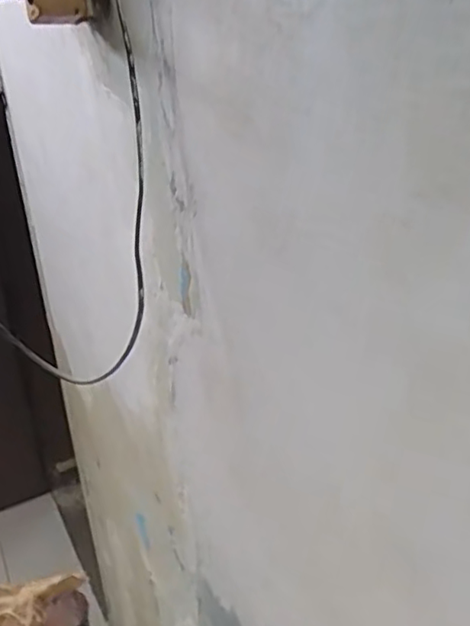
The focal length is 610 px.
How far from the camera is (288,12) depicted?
0.30 m

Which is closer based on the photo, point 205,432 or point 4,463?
point 205,432

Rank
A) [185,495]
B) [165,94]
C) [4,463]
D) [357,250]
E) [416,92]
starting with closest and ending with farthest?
[416,92] < [357,250] < [165,94] < [185,495] < [4,463]

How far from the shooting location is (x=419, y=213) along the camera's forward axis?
0.26 meters

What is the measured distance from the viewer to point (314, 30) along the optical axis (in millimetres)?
283

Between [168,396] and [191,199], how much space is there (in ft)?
0.83

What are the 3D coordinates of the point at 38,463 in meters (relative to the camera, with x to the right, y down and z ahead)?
(-0.678, 0.517, 2.210)

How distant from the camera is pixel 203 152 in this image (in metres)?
0.43

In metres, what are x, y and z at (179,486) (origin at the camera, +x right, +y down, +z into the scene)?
(-0.061, 0.194, 0.710)

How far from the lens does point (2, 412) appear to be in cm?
228.2

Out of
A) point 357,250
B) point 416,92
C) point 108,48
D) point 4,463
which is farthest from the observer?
point 4,463

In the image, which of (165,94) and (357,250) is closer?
(357,250)

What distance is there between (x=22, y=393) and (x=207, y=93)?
209.8 centimetres

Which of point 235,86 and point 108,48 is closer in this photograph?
point 235,86

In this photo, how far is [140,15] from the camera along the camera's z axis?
454mm

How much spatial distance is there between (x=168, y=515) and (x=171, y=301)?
34.6 cm

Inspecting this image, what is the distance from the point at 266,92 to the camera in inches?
12.93

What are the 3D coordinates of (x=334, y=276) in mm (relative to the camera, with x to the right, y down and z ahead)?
(53, -19, 320)

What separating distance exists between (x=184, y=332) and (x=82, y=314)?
43.9 cm

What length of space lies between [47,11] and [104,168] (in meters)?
0.17

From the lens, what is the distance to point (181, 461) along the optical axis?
2.225ft

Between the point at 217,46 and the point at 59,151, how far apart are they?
0.50 metres

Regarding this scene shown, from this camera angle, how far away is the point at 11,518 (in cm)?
213.7
